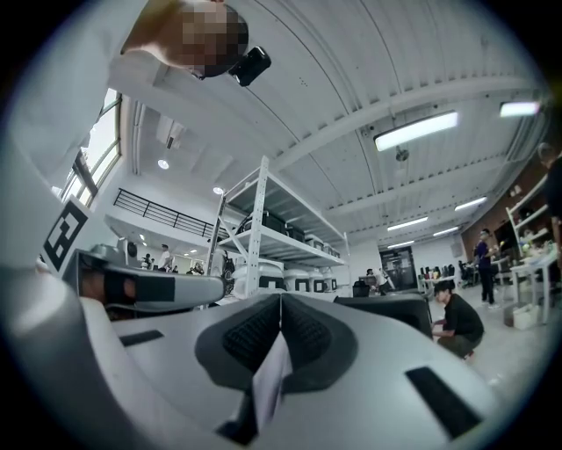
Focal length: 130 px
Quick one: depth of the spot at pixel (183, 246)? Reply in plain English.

The spot at pixel (183, 246) has a depth from the camera of 5.05 metres.

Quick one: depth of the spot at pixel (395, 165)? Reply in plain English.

The spot at pixel (395, 165) has a depth from the camera of 1.80 metres.

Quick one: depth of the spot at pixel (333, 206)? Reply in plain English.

The spot at pixel (333, 206) has a depth from the camera of 3.21 metres.

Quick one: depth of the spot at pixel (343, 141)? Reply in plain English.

The spot at pixel (343, 141) has a depth from the camera of 1.60 metres.

